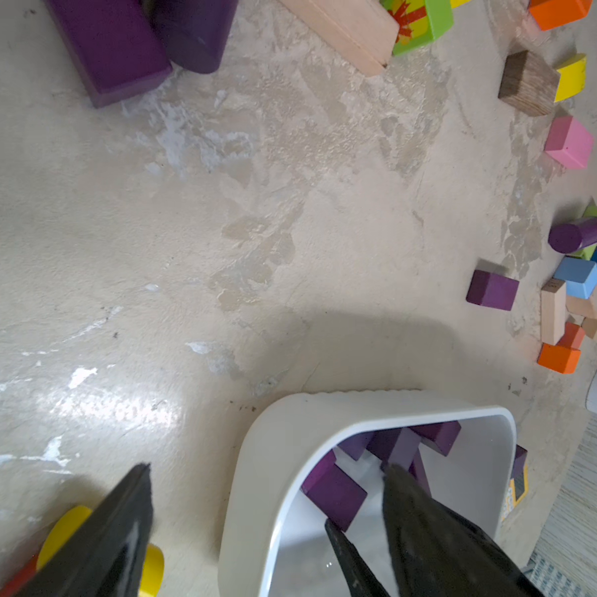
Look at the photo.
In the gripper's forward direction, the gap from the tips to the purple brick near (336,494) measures 3 in.
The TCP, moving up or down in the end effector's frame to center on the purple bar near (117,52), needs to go 4 in up.
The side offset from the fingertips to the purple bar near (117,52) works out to 2 in to the left.
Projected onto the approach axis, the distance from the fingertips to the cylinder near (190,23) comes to 4 in.
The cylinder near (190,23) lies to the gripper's left.
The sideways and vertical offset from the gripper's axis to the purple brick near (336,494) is 2 in to the right and 6 in down.
